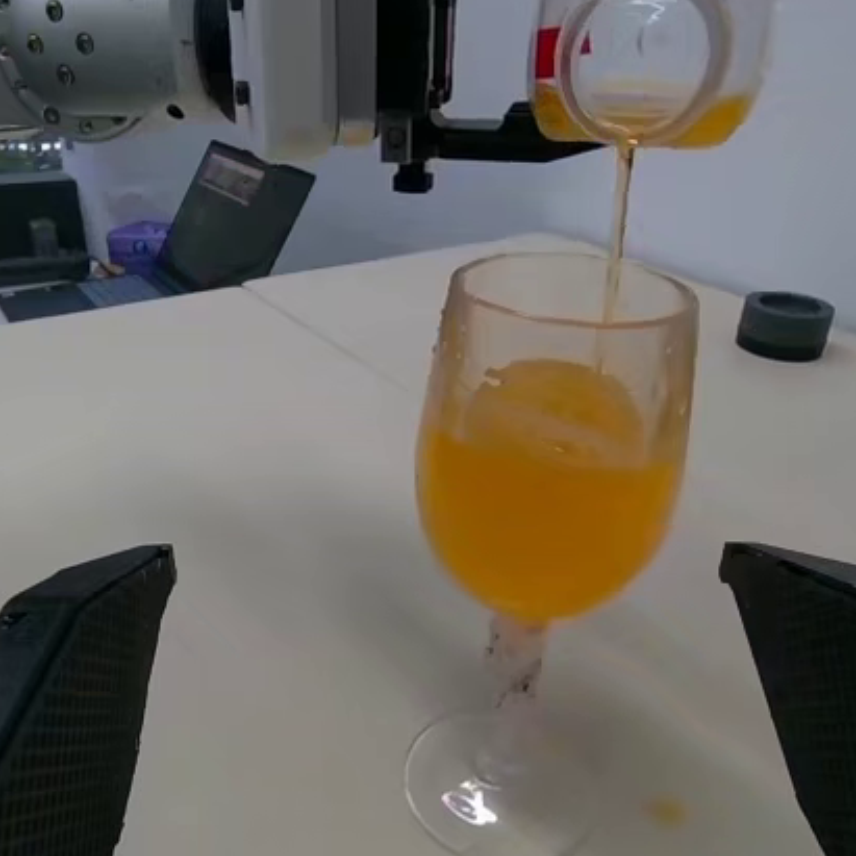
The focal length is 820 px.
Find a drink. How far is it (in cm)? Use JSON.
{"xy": [550, 482], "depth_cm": 19.5}
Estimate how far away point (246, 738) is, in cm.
29.4
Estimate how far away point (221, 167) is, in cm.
105.8
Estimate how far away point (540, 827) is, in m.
0.263
